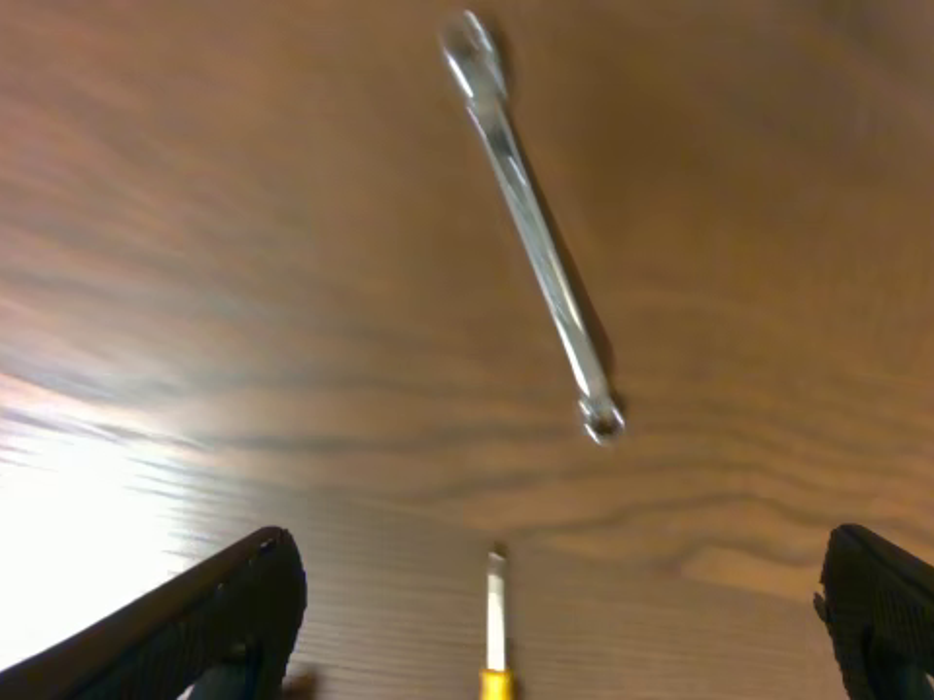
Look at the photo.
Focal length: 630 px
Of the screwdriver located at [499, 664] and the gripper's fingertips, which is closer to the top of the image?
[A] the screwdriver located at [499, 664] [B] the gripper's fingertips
[B]
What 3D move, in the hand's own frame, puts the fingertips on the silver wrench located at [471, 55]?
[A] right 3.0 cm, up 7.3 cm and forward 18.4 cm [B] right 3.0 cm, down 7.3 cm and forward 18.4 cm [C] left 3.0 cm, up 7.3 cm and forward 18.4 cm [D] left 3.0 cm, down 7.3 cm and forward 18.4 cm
[C]
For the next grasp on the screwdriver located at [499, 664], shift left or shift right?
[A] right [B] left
[B]
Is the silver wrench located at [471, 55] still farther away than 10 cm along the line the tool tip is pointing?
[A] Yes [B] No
[A]
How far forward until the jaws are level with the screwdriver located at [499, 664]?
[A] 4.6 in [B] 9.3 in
[A]
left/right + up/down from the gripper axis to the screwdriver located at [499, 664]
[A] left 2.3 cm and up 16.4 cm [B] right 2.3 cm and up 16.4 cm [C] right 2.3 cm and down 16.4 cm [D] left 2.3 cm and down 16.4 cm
[D]
